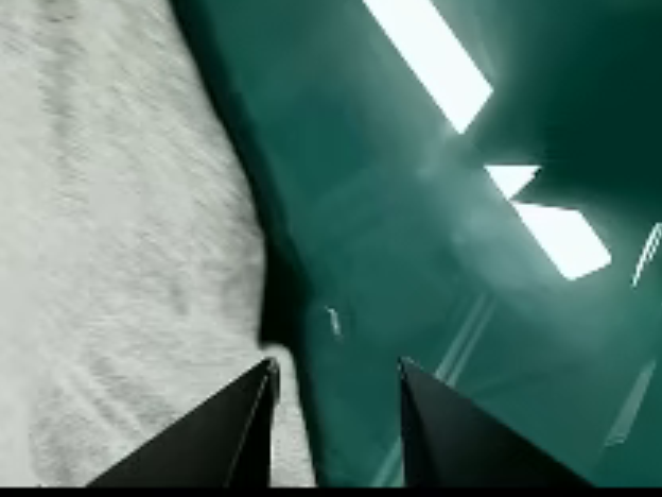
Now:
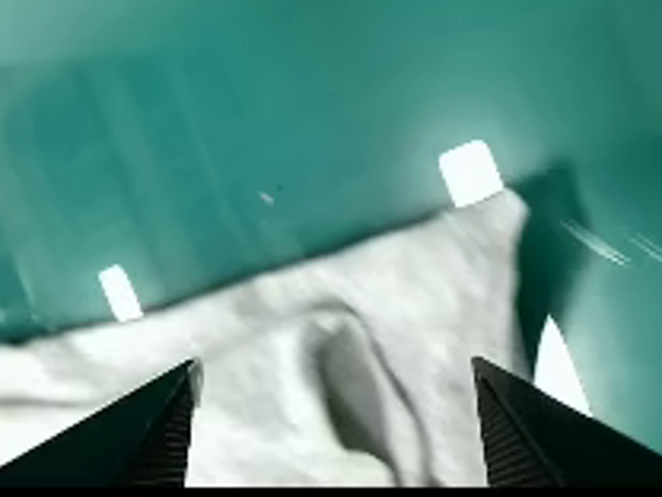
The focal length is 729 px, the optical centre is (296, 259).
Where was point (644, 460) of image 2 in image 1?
on the gripper
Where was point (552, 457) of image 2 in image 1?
on the gripper
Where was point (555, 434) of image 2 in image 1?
on the gripper
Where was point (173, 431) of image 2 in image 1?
on the gripper
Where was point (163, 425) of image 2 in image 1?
on the gripper
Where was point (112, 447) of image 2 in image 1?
on the gripper
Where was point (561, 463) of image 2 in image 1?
on the gripper
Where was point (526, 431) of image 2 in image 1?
on the gripper
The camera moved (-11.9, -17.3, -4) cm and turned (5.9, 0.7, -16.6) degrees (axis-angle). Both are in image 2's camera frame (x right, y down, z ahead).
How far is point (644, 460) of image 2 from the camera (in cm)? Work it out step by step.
Same point in image 1: it moves with the camera, so can't triangulate
Depth by eye ≈ 11.0 cm
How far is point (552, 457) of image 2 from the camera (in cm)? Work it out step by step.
Same point in image 1: it moves with the camera, so can't triangulate
Depth by eye ≈ 11.8 cm
